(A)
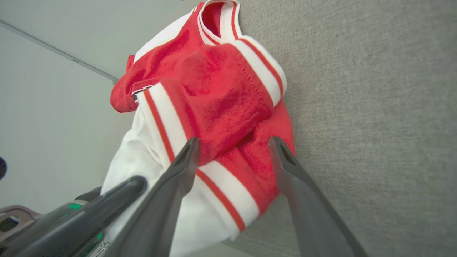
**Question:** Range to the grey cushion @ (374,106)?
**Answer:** around 9.3 cm

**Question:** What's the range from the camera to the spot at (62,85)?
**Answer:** around 103.3 cm

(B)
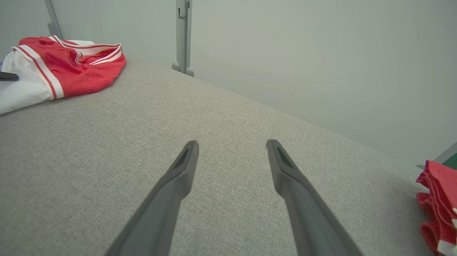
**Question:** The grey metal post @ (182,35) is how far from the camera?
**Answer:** around 67.0 cm

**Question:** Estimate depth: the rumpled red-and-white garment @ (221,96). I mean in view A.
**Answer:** around 10.8 cm

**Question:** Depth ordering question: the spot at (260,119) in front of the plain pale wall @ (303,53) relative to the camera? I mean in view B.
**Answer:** yes

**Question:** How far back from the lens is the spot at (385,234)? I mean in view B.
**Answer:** around 18.1 cm

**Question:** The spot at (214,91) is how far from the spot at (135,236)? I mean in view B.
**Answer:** around 32.4 cm

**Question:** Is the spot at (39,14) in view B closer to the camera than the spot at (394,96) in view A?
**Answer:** no

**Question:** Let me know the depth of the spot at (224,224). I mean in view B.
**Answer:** around 16.3 cm

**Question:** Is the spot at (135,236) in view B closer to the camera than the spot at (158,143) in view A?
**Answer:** yes

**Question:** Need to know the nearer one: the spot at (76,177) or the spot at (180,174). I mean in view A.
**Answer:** the spot at (180,174)

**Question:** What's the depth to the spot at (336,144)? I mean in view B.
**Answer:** around 28.8 cm

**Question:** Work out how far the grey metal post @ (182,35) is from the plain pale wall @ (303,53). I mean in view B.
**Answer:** around 44.5 cm

